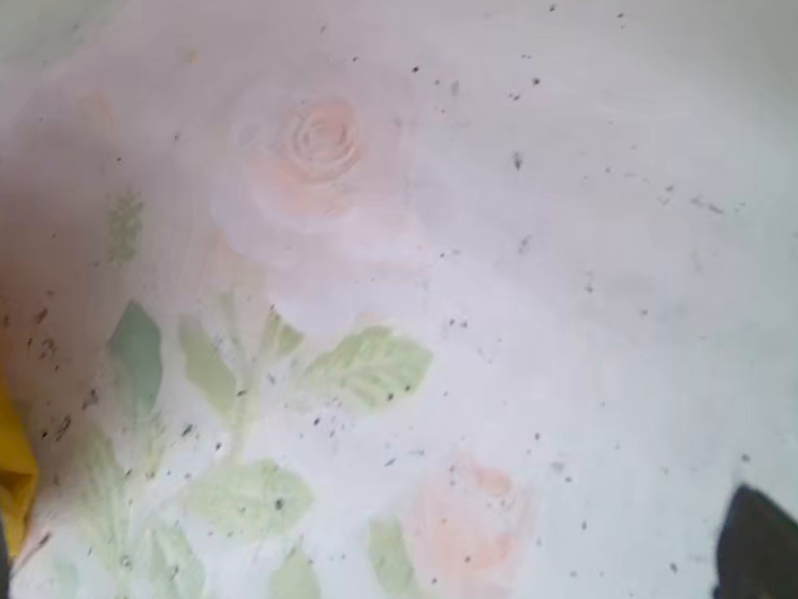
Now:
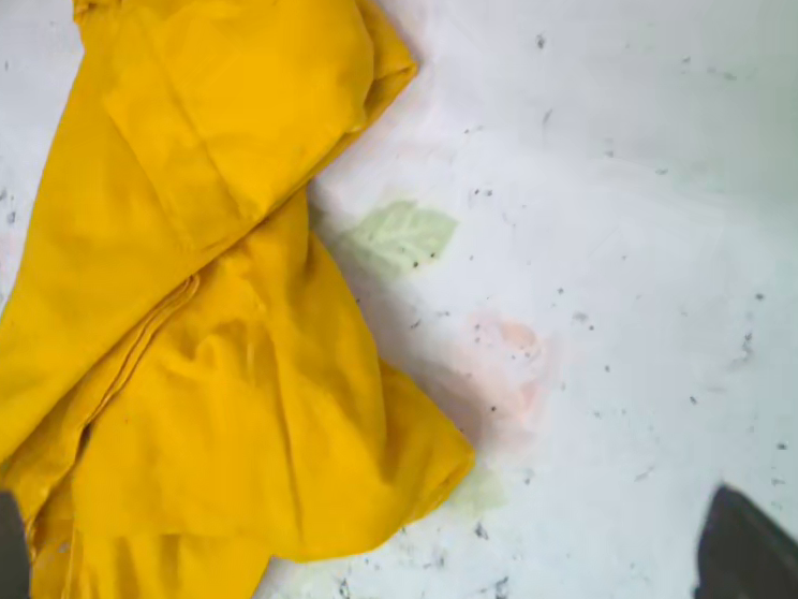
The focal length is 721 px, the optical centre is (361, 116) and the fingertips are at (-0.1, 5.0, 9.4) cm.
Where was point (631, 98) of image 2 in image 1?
[612, 228]
